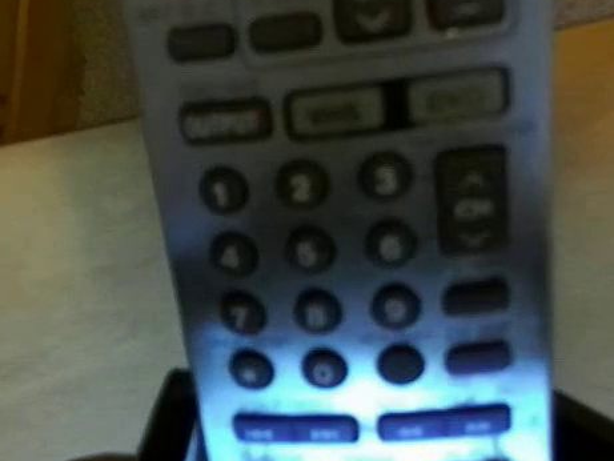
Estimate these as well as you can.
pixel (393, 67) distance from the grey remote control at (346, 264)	2.6 cm.
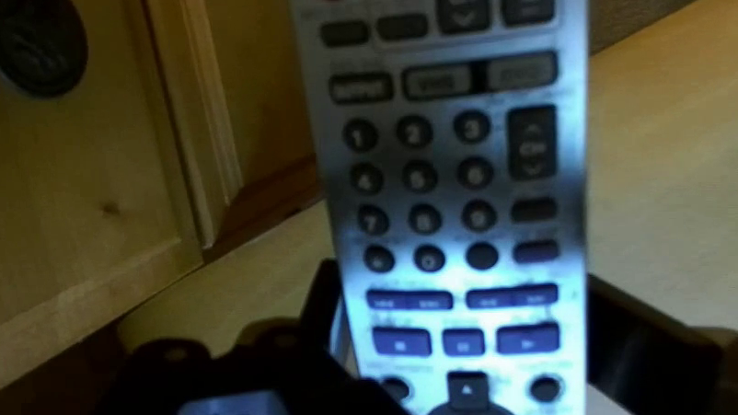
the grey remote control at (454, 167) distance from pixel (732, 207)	10.3 cm.
